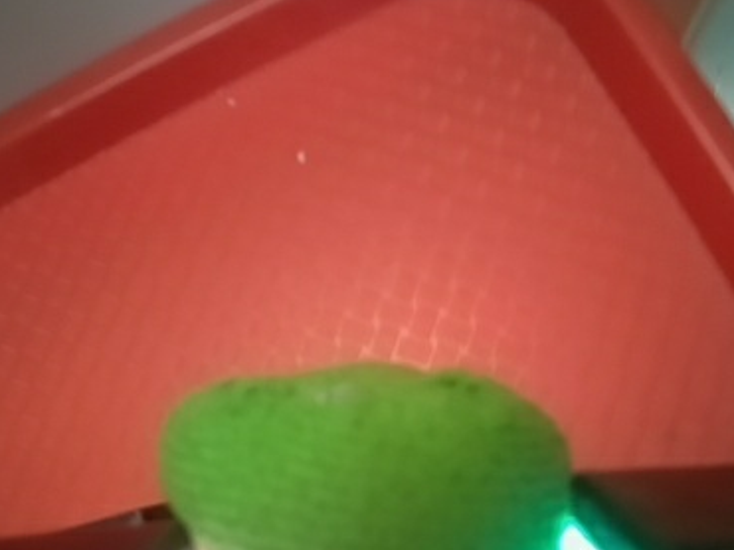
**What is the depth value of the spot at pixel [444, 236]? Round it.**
0.19 m

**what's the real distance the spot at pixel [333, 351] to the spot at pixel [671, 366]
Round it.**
0.09 m

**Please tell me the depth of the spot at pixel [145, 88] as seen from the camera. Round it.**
0.20 m

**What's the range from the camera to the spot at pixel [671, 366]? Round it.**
0.17 m

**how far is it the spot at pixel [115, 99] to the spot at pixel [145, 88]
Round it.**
0.01 m

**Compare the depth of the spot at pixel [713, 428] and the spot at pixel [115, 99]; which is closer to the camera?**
the spot at pixel [713, 428]

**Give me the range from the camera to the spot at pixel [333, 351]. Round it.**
0.18 m

